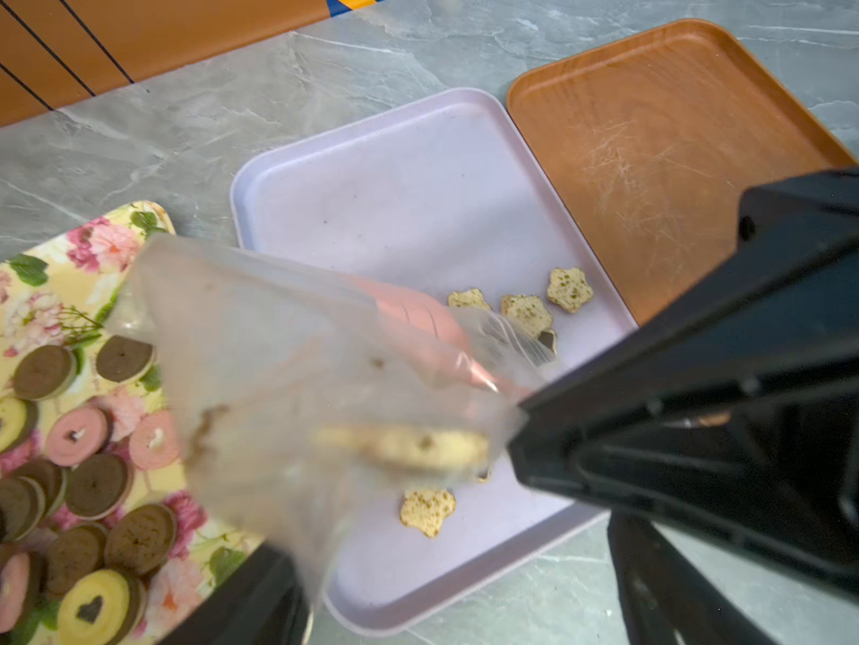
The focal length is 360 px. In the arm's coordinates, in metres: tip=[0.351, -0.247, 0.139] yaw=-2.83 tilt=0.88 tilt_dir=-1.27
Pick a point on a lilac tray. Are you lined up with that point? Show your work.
Lilac tray: at (408, 185)
Spot straight below the gripper: (465, 502)
Error right in the picture: about -0.044 m
Error up in the picture: about 0.209 m
Picture right, in the arm's axes = (cos(yaw), sin(yaw)) = (cos(-2.83), sin(-2.83)) = (-0.952, -0.307)
Picture up, in the arm's axes = (-sin(yaw), cos(yaw)) = (0.307, -0.952)
Move = error right * picture right + error up * picture up = -0.044 * (-0.952, -0.307) + 0.209 * (0.307, -0.952) = (0.106, -0.185) m
Target = tip + move = (0.351, -0.247) + (0.106, -0.185) = (0.457, -0.432) m
Distance to move = sqrt(0.106^2 + (-0.185)^2) = 0.213 m
Lined up (within 0.02 m)? 0.213 >= 0.02, so no
